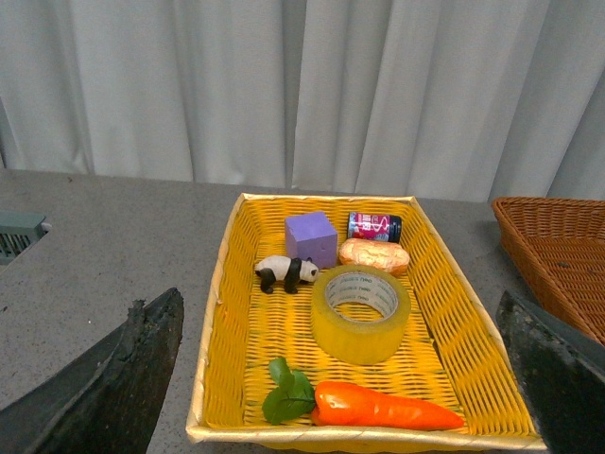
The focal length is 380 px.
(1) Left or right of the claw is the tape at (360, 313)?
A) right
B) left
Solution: A) right
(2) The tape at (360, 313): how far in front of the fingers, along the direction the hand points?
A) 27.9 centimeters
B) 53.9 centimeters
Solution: A) 27.9 centimeters
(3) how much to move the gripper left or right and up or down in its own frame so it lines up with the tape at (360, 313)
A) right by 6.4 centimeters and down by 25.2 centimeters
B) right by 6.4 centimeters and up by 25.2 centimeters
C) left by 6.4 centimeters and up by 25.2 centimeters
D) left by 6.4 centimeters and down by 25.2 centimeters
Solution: A) right by 6.4 centimeters and down by 25.2 centimeters
